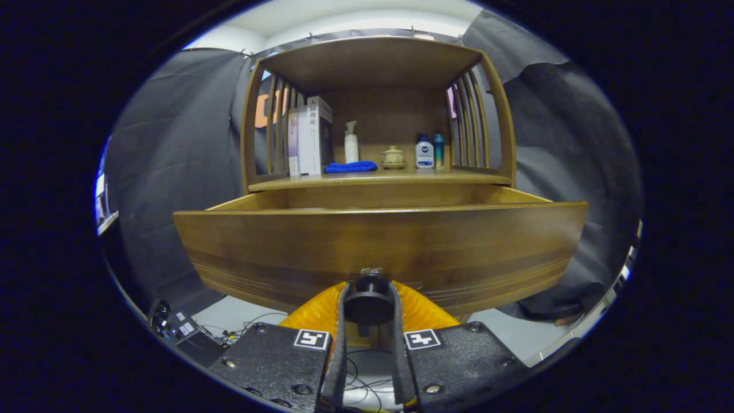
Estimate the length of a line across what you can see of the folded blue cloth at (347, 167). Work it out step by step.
Real size ≈ 14.4 cm
Edge pixels: (325, 168), (377, 166)
Size in the image = √((377 − 325)² + (168 − 166)²) = 52 px
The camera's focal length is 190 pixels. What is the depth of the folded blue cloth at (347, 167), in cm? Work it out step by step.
Distance = focal length × real size / size in the image = 190 × 14.4 / 52 = 52.6 cm
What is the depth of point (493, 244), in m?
0.151
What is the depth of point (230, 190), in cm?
96.2
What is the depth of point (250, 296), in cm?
16.8
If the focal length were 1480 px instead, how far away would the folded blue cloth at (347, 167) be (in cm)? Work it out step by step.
Distance = focal length × real size / size in the image = 1480 × 14.4 / 52 = 409.8 cm
